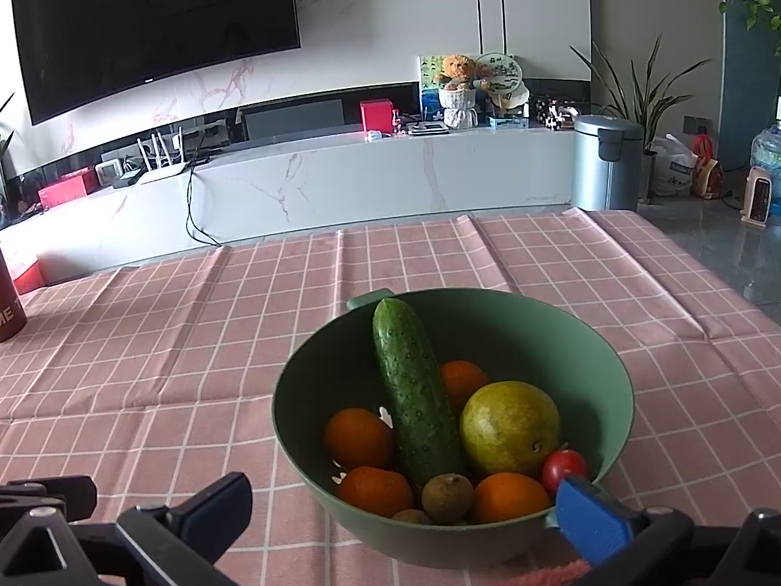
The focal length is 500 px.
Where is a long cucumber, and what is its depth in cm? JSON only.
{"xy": [414, 399], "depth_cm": 29.3}
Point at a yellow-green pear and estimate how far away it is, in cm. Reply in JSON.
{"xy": [509, 429], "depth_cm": 26.6}
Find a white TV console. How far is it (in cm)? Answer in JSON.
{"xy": [381, 175], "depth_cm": 174.3}
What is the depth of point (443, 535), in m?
0.19
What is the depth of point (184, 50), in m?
1.46
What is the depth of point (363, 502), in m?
0.26
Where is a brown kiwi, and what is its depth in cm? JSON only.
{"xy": [447, 498], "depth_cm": 24.5}
